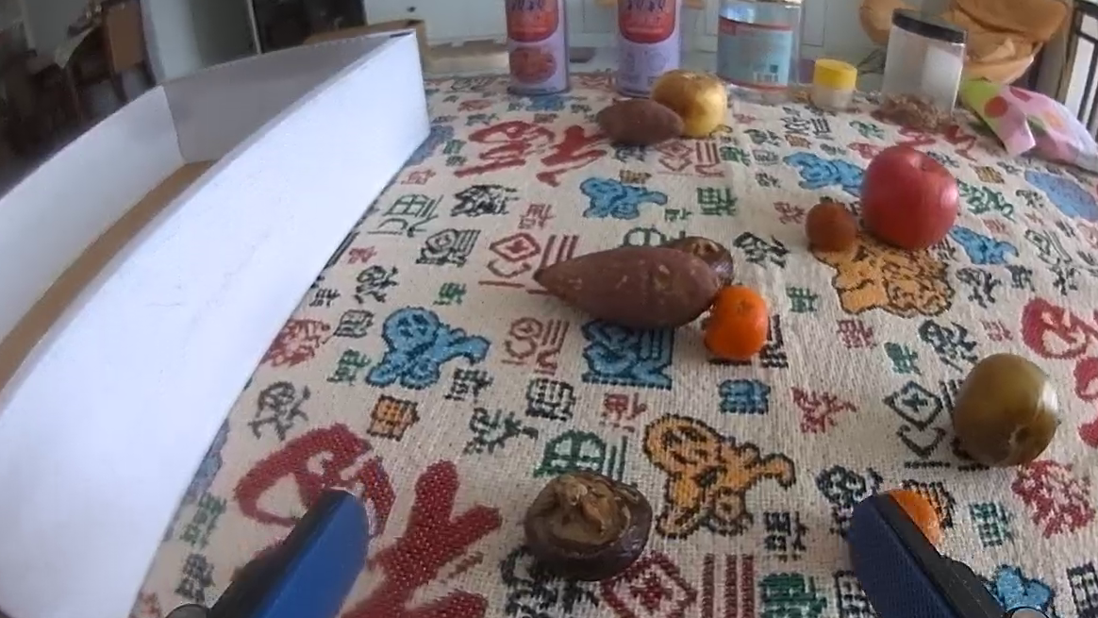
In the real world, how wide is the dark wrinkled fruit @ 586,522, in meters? 0.039
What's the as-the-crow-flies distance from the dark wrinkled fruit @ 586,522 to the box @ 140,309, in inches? 7.3
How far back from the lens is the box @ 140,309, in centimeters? 17.1
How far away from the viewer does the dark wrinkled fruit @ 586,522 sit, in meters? 0.173
